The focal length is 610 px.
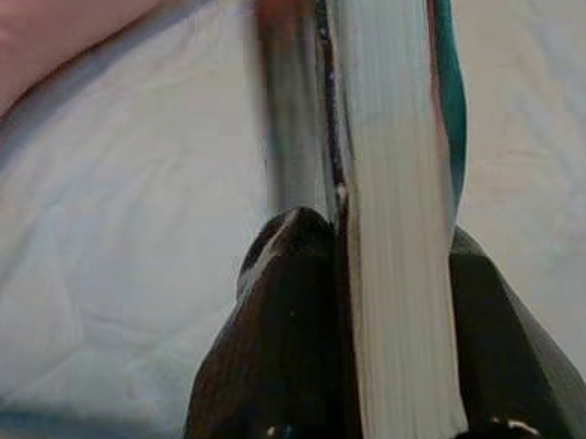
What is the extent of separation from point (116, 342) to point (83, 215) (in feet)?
0.28

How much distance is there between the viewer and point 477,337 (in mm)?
62

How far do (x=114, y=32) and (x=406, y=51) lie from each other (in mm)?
411

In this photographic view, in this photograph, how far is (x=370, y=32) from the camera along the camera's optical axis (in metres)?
0.07

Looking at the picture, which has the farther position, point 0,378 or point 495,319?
point 0,378

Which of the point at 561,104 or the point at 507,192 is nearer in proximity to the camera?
the point at 507,192

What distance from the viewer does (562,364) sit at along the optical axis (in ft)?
0.21

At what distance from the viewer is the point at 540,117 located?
0.40 meters

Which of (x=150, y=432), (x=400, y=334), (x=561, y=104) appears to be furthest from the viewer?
(x=561, y=104)

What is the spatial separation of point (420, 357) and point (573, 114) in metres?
0.40

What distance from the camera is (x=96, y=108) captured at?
42.6 centimetres

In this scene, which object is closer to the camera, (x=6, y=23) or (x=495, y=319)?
(x=495, y=319)

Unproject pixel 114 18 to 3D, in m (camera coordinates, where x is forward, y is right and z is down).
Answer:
(0.416, -0.123, -0.139)

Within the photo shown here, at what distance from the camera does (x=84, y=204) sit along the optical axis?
1.202 ft

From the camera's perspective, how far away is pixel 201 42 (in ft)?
1.64

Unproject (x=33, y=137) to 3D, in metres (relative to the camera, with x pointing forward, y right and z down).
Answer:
(0.398, -0.169, -0.054)

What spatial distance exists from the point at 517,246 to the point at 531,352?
27.3 centimetres

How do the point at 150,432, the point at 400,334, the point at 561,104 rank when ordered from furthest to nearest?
1. the point at 561,104
2. the point at 150,432
3. the point at 400,334

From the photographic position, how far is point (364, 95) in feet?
0.21

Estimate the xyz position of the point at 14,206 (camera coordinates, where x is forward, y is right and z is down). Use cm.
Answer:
(36.5, -16.5, -0.8)

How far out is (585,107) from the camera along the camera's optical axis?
1.338ft

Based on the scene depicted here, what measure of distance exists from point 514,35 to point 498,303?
19.65 inches

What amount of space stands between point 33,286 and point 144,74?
0.19 m
